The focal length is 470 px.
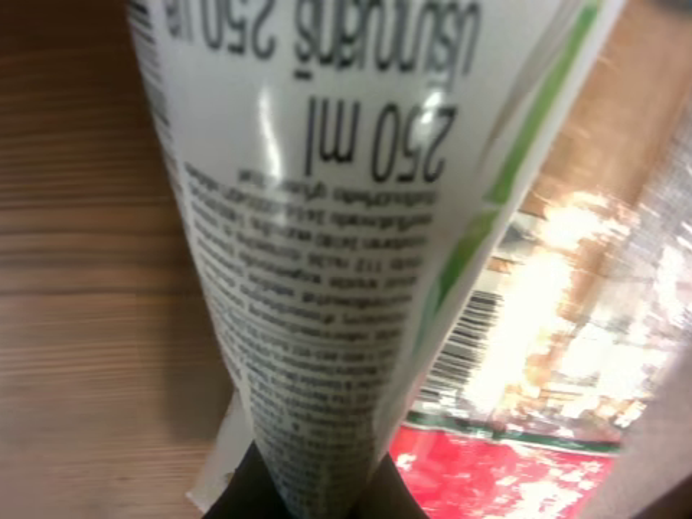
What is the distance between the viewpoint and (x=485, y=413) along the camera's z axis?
17.0 centimetres

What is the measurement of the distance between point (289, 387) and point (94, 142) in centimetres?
9.9

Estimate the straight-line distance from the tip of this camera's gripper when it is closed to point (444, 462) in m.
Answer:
0.10

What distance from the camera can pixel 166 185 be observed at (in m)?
0.13

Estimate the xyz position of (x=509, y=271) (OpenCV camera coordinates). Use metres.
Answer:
(0.049, 0.004, 0.144)

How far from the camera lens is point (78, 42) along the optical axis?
4.39 inches

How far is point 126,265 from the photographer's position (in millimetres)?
139

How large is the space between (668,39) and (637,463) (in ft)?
0.50

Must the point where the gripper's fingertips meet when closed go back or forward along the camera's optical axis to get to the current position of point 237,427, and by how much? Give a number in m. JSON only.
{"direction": "forward", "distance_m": 0.074}

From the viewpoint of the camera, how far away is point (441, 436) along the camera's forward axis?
0.569ft

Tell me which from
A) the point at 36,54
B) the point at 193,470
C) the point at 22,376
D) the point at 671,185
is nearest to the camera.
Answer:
the point at 36,54

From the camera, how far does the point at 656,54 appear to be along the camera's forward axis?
0.395 feet

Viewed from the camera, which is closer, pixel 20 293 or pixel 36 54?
pixel 36 54

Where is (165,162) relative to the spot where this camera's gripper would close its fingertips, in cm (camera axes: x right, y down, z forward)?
(-4.3, -6.1, 3.1)

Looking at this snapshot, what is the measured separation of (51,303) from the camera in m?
0.14

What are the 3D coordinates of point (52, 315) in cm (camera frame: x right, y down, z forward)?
(-9.5, 1.8, 14.5)

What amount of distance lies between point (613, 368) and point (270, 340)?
0.481 feet

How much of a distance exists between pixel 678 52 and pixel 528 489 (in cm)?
15.8

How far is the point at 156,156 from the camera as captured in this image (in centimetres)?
12.5

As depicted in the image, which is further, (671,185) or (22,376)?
(22,376)

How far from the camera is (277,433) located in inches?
2.62

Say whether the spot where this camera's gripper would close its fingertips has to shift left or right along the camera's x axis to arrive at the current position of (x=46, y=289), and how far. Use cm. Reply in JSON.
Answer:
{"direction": "left", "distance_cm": 8.8}

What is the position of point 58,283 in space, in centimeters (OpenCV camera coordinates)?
(-9.0, 0.7, 14.1)

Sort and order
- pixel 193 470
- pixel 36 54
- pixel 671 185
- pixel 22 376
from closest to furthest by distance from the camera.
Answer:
pixel 36 54, pixel 671 185, pixel 22 376, pixel 193 470

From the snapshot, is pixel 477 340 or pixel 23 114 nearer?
pixel 23 114

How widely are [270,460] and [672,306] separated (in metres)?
0.14

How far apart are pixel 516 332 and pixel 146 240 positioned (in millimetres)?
119
